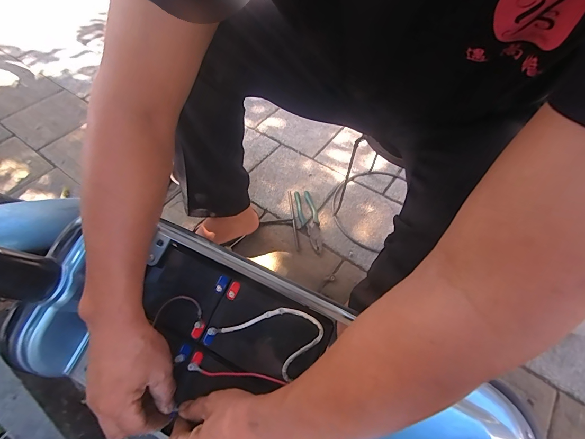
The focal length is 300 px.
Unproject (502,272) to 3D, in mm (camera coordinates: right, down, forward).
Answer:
(107, 27, 155)

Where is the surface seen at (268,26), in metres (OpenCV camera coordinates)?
(-0.036, -0.291, 0.461)

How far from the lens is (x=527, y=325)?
152 mm

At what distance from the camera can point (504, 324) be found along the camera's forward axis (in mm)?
156

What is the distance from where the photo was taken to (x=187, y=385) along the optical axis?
15.64 inches

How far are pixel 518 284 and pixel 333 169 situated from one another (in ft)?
2.688

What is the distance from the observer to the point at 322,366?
9.91 inches

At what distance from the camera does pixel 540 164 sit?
5.57 inches

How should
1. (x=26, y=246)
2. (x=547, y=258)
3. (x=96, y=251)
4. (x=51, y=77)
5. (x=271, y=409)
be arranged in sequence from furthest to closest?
1. (x=51, y=77)
2. (x=26, y=246)
3. (x=96, y=251)
4. (x=271, y=409)
5. (x=547, y=258)

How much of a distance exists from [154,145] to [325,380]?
287 millimetres

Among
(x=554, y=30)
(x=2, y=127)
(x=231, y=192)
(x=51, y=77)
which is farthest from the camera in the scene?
(x=51, y=77)

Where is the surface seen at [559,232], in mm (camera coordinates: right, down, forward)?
(122, 6, 138)

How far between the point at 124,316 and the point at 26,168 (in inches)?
35.64

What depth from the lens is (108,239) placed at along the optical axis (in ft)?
1.067

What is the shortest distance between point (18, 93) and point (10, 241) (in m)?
1.070

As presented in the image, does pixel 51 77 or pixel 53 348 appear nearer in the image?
pixel 53 348

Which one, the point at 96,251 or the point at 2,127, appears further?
the point at 2,127

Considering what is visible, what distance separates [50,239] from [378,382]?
50.8cm

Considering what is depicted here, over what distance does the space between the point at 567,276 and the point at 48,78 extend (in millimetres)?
1631

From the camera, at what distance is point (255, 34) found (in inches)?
18.34

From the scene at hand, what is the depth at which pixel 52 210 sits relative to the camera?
46.5 centimetres

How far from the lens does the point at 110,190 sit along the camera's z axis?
1.044 feet

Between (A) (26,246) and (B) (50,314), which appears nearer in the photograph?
(B) (50,314)
